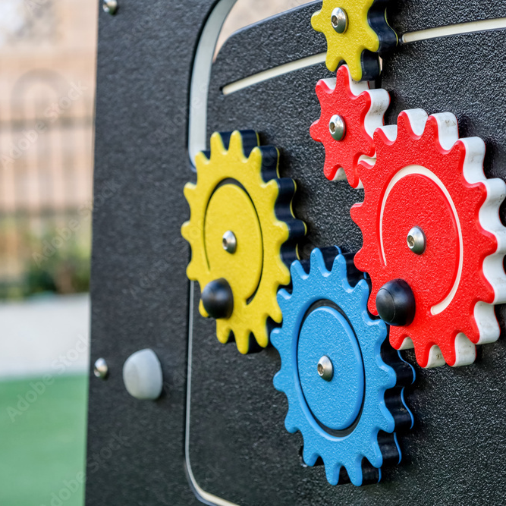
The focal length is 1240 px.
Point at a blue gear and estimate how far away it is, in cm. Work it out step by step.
Pixel: (353, 364)
Endpoints: (314, 250), (355, 485)
Apparent span = √((355 − 314)² + (485 − 250)²) = 239 px
True span ≈ 17.6 cm
Depth = focal length × true span ÷ apparent span = 1240 × 17.6 ÷ 239 = 91.3 cm
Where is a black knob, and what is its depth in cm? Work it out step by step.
Pixel: (396, 303)
Endpoints: (393, 280), (399, 325)
Apparent span = √((399 − 393)² + (325 − 280)²) = 45 px
True span ≈ 3.1 cm
Depth = focal length × true span ÷ apparent span = 1240 × 3.1 ÷ 45 = 85.4 cm
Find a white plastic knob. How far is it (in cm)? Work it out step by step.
Pixel: (143, 375)
Endpoints: (140, 350), (146, 400)
Apparent span = √((146 − 140)² + (400 − 350)²) = 50 px
True span ≈ 4.7 cm
Depth = focal length × true span ÷ apparent span = 1240 × 4.7 ÷ 50 = 116.6 cm
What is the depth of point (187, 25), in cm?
110.6
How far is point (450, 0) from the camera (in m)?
0.84
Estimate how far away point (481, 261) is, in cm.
79.5
